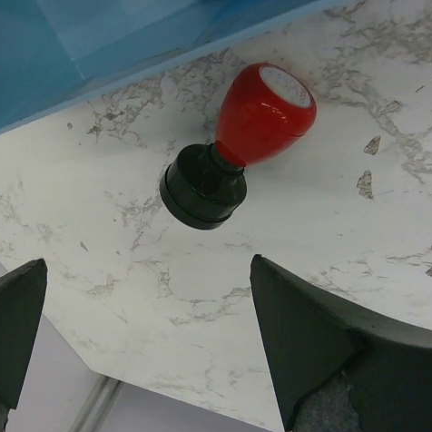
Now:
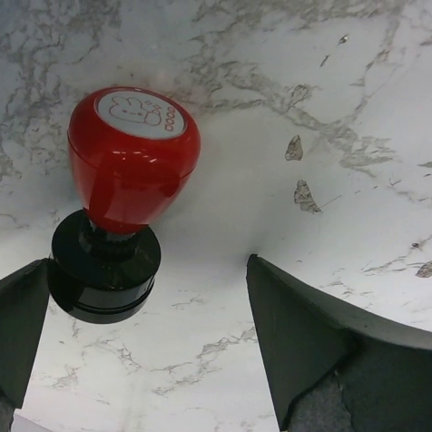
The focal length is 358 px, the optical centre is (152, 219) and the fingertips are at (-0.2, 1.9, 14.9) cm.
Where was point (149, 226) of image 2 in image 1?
[243, 172]
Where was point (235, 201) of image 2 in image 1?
[314, 172]
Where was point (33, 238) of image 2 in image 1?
[145, 156]
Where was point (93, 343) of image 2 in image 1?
[143, 260]
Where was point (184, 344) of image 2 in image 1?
[217, 282]
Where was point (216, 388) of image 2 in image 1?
[224, 332]
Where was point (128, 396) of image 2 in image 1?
[146, 318]
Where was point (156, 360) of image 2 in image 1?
[187, 291]
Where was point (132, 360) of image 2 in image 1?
[167, 285]
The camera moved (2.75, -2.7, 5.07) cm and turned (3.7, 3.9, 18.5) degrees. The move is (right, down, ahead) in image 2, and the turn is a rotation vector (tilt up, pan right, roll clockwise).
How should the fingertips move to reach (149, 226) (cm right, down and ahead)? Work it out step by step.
In image 1: (243, 172)
Lens distortion: small
Corrected for the turn = (243, 172) rotated by (-3.7, -3.9, -18.5) degrees = (202, 173)
Parallax in x = 202 - 149 = 53 px
Pixels from centre = 202 - 152 = 50 px
Depth = (focal length · move right - pixels from centre · move ahead) / parallax = (358 · 2.75 - 50 · 5.07) / 53 = (984.5 - 253.5) / 53 = 731 / 53 = 13.8 cm
Right of the camera = (x - centre x) · depth / focal length = (149 - 152) · 13.8 / 358 = -0.1 cm
Down from the camera = (y - centre y) · depth / focal length = (226 - 219) · 13.8 / 358 = 0.3 cm
Offset = (right, down, depth) - fingertips = (-0.1, 0.3, 13.8) - (-0.2, 1.9, 14.9) = (0.1, -1.6, -1.1) cm
Would the fingertips close on that exact spot? no
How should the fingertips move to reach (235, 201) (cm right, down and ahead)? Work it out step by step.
In image 1: (314, 172)
Lens distortion: small
Corrected for the turn = (314, 172) rotated by (-3.7, -3.9, -18.5) degrees = (266, 153)
Parallax in y = 153 - 201 = -48 px
Pixels from centre = 153 - 219 = -66 px
Depth = (focal length · move down - pixels from centre · move ahead) / parallax = (358 · (-2.7) - (-66) · 5.07) / (-48) = (-966.6 - (-334.62)) / (-48) = -631.98 / (-48) = 13.2 cm
Right of the camera = (x - centre x) · depth / focal length = (235 - 152) · 13.2 / 358 = 3.1 cm
Down from the camera = (y - centre y) · depth / focal length = (201 - 219) · 13.2 / 358 = -0.7 cm
Offset = (right, down, depth) - fingertips = (3.1, -0.7, 13.2) - (-0.2, 1.9, 14.9) = (3.3, -2.6, -1.7) cm
Would the fingertips close on that exact spot? no
